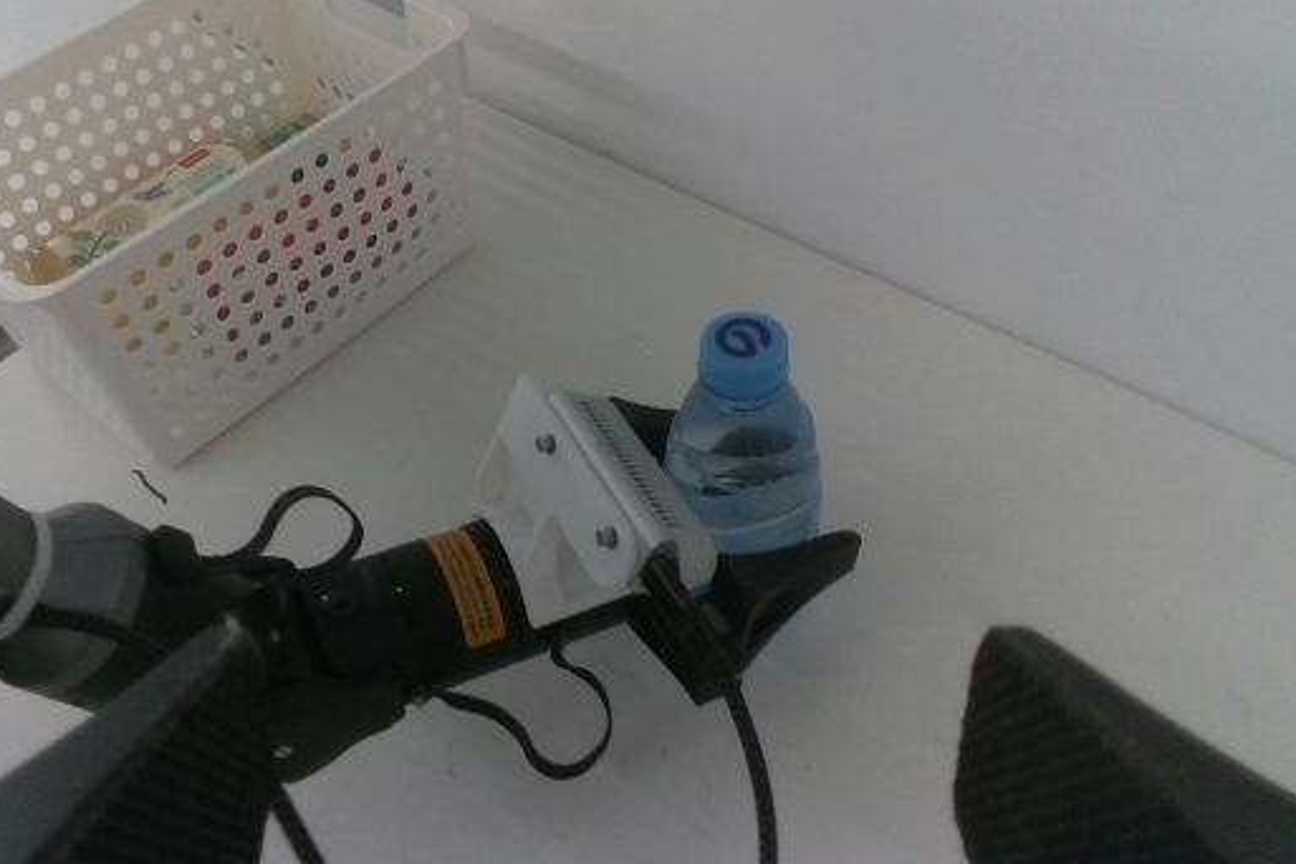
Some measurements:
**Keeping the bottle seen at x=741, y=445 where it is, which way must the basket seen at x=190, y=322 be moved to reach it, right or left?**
Right.

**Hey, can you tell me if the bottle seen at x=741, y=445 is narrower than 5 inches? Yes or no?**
Yes.

